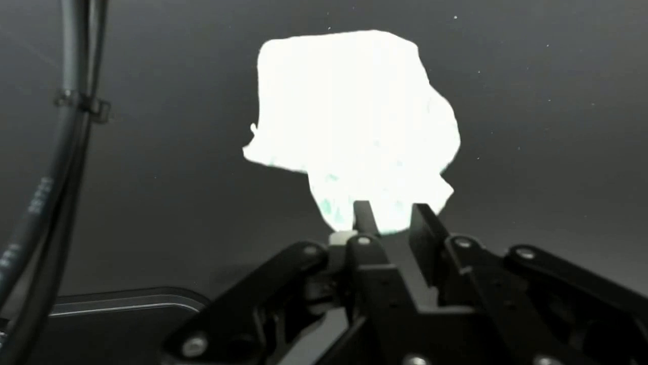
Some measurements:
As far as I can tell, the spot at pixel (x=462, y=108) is 395mm from the camera.
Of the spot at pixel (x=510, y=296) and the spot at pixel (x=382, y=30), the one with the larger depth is the spot at pixel (x=382, y=30).
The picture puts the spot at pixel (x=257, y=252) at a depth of 457mm.
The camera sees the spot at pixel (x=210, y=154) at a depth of 402mm.
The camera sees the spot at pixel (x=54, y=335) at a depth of 430mm.
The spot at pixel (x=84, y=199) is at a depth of 417mm.
